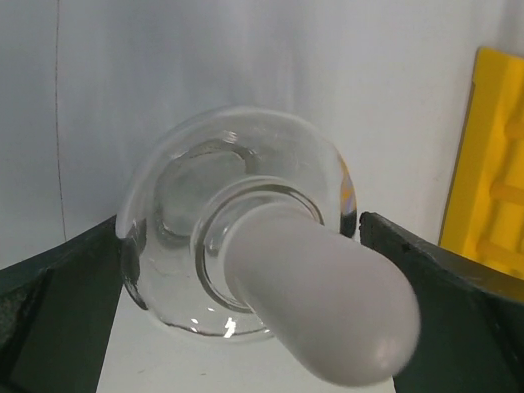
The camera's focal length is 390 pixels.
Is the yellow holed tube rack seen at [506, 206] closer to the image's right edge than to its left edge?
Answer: Yes.
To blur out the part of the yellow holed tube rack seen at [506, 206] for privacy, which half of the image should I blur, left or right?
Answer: Right.
